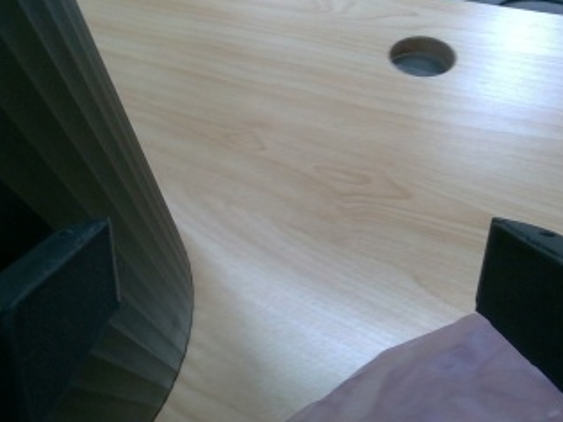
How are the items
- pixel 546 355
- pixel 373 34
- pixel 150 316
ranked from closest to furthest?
pixel 546 355 < pixel 150 316 < pixel 373 34

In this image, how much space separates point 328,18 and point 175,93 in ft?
0.494

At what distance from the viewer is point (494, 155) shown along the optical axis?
0.250 meters

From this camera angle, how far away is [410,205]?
234 millimetres

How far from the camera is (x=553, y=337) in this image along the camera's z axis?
0.250 ft

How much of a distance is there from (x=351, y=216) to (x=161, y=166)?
13.1 centimetres

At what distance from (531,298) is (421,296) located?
12.9 cm

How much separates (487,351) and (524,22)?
0.271 meters

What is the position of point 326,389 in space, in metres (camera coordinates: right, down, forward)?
(0.021, 0.084, 0.184)

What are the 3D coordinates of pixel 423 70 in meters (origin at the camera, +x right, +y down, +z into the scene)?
(0.109, -0.108, 0.303)

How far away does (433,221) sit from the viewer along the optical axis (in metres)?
0.228

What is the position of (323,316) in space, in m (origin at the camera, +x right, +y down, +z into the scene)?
(0.021, 0.054, 0.202)

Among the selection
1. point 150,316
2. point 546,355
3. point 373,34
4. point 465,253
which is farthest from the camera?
point 373,34

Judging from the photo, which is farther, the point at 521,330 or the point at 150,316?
the point at 150,316

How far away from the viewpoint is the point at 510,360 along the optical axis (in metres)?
0.187

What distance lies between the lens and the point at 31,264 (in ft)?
0.214

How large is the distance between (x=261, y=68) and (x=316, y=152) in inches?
3.85

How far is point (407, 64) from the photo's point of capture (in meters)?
0.307

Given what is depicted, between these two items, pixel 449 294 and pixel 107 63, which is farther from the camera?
pixel 107 63

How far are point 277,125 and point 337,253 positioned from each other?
0.350 ft

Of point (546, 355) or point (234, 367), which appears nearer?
point (546, 355)

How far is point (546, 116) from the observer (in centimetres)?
26.4

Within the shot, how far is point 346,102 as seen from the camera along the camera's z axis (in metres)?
0.283
